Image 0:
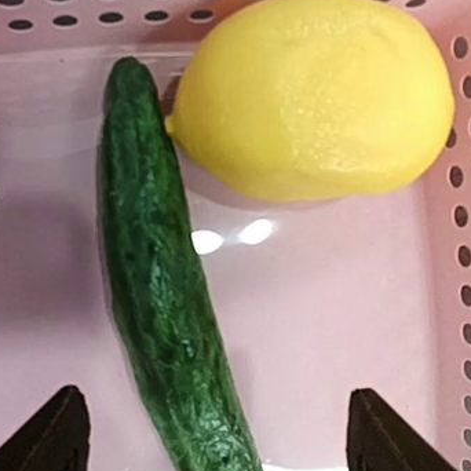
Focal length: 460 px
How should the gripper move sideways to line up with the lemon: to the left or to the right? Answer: right
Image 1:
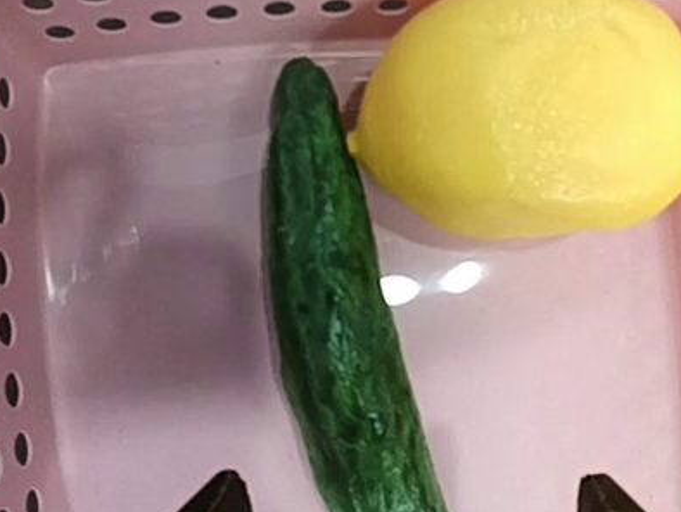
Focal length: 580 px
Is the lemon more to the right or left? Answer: right
